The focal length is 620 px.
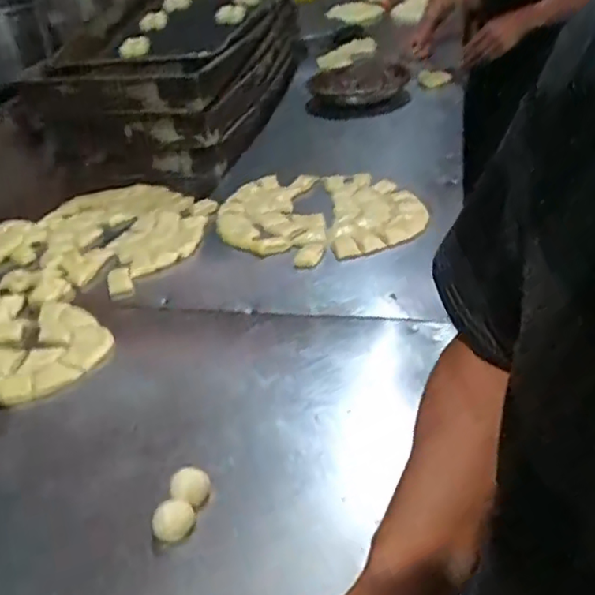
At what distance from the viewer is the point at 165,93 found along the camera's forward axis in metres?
1.001

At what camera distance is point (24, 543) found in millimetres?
549

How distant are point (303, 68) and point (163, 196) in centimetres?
66.8

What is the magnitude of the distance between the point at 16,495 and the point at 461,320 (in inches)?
17.37

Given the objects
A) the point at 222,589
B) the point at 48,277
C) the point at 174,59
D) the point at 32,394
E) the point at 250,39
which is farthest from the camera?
the point at 250,39

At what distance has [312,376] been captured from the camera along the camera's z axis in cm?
69.5

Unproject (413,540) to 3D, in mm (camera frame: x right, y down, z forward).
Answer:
(65, 136, 344)

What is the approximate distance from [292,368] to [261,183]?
45.9cm

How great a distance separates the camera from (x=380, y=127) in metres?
1.421

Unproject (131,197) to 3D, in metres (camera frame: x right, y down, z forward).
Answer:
(-0.292, -0.176, 1.086)

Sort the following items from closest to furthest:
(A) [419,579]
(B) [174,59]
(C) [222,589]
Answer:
(A) [419,579]
(C) [222,589]
(B) [174,59]

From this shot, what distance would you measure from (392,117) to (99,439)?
40.58 inches

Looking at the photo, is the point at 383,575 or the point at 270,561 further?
the point at 270,561

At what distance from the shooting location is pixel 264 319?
2.593ft

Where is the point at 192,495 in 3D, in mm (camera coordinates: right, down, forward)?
(-95, 179, 559)

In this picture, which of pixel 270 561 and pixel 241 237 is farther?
pixel 241 237

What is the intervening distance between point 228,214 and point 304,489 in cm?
53.9

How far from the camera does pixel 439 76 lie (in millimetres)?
1452

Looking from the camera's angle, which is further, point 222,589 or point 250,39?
point 250,39

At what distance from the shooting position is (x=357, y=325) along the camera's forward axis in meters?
0.763

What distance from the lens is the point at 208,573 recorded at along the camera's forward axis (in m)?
0.519

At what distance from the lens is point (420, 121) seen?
1437 millimetres

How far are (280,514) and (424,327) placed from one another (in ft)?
0.978
